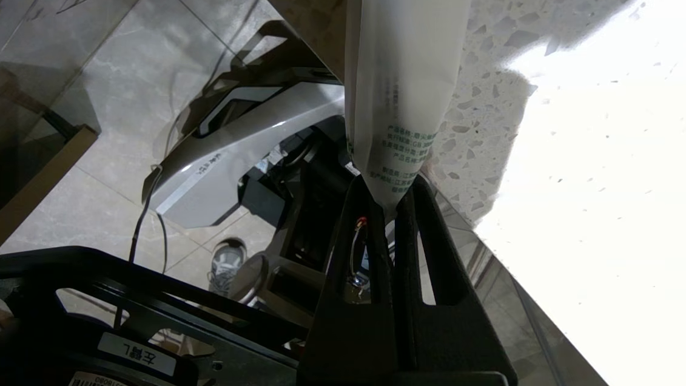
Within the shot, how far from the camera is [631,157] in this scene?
0.12 meters

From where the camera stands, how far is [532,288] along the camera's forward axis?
0.547 ft

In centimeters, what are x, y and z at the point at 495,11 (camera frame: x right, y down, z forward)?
(3.7, -4.5, 9.6)

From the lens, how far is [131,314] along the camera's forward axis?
7.76 inches

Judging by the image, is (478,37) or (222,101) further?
(222,101)

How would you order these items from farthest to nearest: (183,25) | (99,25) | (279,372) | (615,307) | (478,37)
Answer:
(183,25)
(99,25)
(279,372)
(615,307)
(478,37)

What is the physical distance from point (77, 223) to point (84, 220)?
0.104ft

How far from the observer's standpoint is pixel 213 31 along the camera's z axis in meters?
0.93

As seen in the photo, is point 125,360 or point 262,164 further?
point 262,164

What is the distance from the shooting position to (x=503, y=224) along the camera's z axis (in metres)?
0.14

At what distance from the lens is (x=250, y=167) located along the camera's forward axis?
890 millimetres

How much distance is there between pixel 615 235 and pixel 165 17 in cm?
100.2

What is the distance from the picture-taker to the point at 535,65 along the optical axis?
10.5 cm

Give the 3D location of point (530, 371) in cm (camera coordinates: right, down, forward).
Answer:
(91.0, 86.7, 184.9)

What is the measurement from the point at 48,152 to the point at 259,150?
2.128ft

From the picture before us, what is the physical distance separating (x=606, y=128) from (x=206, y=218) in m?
0.99

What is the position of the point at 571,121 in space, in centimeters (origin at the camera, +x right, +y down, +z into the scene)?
(6.8, -2.1, 11.6)

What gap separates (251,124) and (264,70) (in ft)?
0.79

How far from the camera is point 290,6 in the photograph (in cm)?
9.6

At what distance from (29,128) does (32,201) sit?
28.7 centimetres

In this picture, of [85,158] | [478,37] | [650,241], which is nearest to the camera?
[478,37]

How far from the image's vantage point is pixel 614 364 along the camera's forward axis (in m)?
0.21

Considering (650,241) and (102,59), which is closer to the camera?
(650,241)
